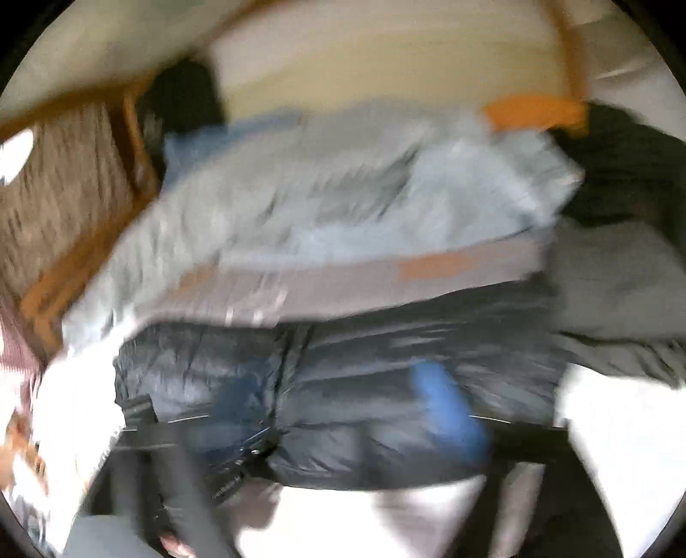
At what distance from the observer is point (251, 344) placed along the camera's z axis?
0.938 feet

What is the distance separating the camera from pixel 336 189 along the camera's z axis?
23.29 inches

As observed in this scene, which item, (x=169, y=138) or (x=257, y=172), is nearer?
(x=257, y=172)

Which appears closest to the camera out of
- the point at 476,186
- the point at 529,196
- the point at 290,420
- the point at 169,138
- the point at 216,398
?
the point at 290,420

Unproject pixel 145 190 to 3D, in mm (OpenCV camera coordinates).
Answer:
(-1012, -515, 1011)

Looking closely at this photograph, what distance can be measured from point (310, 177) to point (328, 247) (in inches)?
8.41

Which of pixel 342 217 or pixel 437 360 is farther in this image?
pixel 342 217

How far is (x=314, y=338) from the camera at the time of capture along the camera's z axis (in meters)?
0.272

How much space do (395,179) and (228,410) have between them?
1.947 feet

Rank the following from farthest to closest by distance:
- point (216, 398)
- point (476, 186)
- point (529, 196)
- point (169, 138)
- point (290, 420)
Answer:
1. point (169, 138)
2. point (476, 186)
3. point (529, 196)
4. point (216, 398)
5. point (290, 420)

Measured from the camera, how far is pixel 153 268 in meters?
0.594

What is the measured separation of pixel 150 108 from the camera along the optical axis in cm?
75.4

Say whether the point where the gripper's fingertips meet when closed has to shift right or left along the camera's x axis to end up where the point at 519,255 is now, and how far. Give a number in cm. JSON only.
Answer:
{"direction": "right", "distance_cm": 29.1}

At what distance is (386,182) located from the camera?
60.1cm

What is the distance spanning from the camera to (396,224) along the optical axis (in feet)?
1.475

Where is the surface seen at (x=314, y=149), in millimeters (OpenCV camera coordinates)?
(-71, -358, 601)

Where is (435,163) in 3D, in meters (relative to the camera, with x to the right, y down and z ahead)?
(0.202, -0.275, 0.500)

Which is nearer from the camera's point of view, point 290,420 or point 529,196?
point 290,420

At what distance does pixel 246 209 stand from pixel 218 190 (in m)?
0.113

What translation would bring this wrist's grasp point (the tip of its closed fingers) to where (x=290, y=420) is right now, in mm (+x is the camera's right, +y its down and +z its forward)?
(-49, 83, 90)

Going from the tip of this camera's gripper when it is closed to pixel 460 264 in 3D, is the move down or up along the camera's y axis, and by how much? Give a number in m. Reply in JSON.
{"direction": "up", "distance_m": 0.078}

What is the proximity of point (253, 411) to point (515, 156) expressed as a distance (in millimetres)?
593

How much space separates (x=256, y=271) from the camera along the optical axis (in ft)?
1.770

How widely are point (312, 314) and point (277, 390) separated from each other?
0.534 ft

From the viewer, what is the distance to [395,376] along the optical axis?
22.0cm

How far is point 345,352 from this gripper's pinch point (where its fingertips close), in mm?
120
